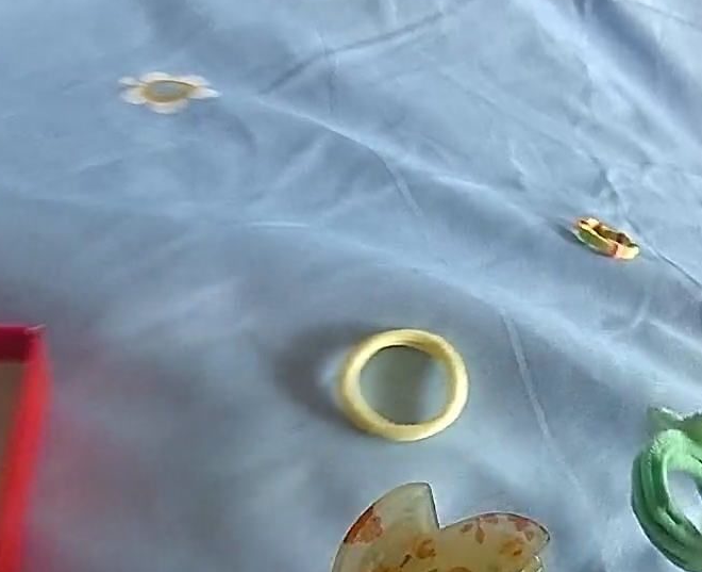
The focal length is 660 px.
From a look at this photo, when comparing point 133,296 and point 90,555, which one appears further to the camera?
point 133,296

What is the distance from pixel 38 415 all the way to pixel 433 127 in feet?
0.78

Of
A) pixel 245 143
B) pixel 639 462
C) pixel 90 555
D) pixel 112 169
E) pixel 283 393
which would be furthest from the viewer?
pixel 245 143

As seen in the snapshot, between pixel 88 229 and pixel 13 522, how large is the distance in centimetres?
11.2

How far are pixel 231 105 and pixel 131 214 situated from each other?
10.0cm

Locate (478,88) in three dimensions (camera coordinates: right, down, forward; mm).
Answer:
(71, -120, 376)

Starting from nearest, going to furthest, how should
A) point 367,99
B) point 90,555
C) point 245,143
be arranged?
point 90,555, point 245,143, point 367,99

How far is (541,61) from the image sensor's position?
15.96 inches

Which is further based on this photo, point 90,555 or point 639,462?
point 90,555

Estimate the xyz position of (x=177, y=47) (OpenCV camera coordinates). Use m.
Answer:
(-0.096, -0.135, 0.338)

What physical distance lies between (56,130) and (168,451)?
0.18m

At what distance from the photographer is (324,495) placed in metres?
0.18

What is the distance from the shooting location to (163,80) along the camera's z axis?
321 millimetres

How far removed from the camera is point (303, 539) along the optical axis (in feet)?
0.55

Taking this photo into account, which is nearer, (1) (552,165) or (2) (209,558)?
(2) (209,558)

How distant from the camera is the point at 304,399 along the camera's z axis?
0.20m

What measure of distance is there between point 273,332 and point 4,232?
113 mm

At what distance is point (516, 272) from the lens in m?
0.26

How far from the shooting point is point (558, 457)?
201 mm

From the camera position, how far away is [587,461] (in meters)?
0.20

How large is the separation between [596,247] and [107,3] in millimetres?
294

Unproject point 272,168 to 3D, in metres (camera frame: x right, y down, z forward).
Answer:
(-0.034, -0.051, 0.279)

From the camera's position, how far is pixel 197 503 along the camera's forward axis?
172 millimetres
